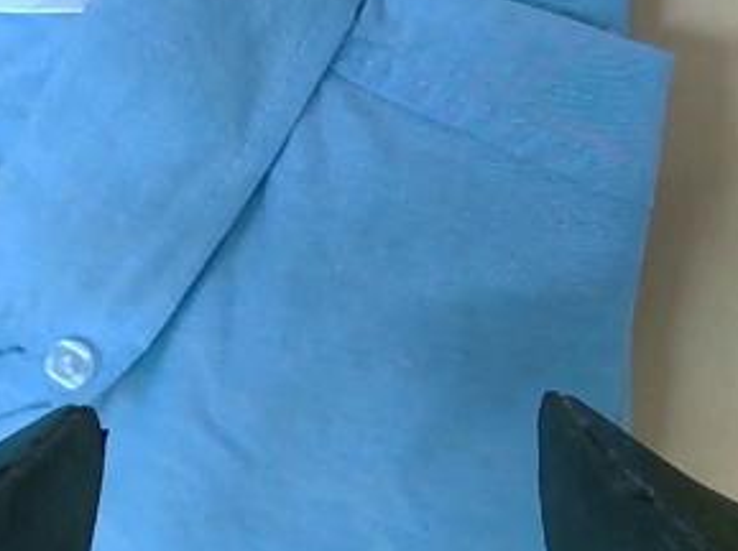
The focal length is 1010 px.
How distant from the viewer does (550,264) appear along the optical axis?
0.629ft

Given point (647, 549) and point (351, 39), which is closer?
point (647, 549)

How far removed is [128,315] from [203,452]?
40 millimetres

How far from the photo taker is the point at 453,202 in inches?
7.81

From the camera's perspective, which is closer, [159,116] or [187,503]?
[159,116]

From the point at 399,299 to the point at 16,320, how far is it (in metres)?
0.091

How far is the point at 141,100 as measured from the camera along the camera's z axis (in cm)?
20.6

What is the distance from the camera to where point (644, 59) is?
0.181 metres

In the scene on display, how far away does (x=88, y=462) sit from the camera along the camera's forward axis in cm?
14.0

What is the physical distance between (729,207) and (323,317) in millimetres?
86

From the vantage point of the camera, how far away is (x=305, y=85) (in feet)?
0.665

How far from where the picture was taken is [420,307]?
0.206 metres

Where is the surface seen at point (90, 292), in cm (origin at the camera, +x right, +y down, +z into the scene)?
(-6.2, 0.4, 22.3)

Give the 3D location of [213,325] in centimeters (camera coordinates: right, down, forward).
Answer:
(-3.5, 1.1, 22.7)

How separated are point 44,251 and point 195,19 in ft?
0.206

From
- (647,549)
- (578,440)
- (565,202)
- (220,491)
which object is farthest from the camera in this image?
(220,491)

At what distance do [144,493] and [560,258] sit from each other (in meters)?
0.122

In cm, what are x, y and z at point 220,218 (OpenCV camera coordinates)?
(-3.1, -1.2, 21.3)

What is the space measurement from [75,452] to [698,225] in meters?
0.132

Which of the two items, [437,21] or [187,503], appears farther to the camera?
[187,503]

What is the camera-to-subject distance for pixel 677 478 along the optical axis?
0.108 meters

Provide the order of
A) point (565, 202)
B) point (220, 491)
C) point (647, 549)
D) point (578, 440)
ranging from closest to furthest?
point (647, 549), point (578, 440), point (565, 202), point (220, 491)

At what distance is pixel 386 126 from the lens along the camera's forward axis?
0.201 metres
